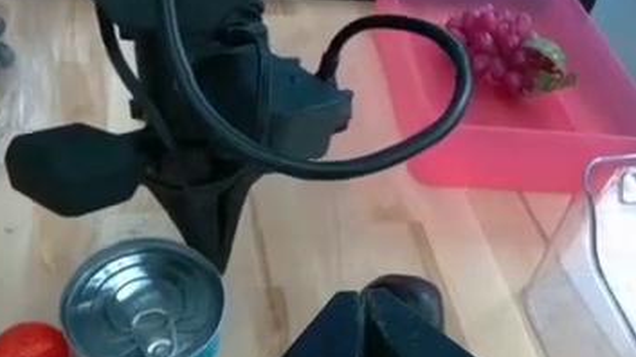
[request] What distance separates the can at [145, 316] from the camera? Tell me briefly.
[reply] 306 millimetres or so.
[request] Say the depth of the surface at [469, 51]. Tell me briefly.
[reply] Approximately 545 millimetres.
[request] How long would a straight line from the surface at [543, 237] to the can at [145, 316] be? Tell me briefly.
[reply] Straight line: 290 millimetres.
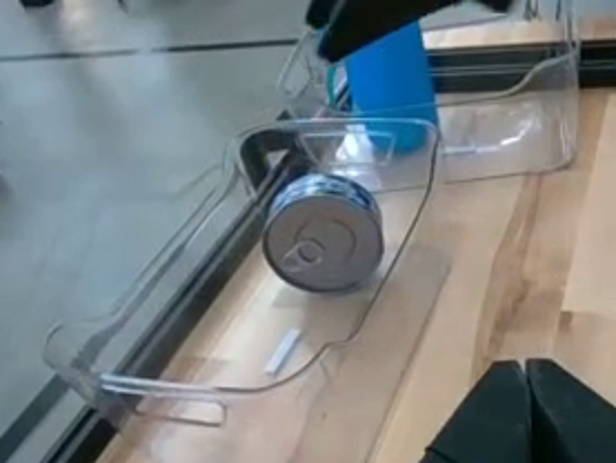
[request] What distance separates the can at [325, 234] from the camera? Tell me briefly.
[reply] 522 millimetres or so.
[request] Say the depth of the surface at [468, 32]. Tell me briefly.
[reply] Approximately 857 millimetres.
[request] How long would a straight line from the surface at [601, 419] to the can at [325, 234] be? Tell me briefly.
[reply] Straight line: 446 millimetres.
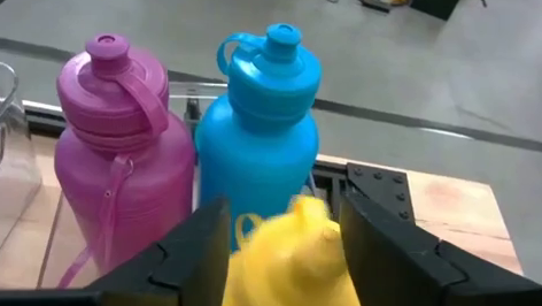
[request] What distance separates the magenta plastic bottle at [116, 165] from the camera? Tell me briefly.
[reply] 173 millimetres or so.
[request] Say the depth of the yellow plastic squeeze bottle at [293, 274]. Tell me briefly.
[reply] Approximately 106 millimetres.
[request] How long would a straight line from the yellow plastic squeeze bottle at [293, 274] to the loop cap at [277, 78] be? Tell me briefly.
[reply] Straight line: 102 millimetres.
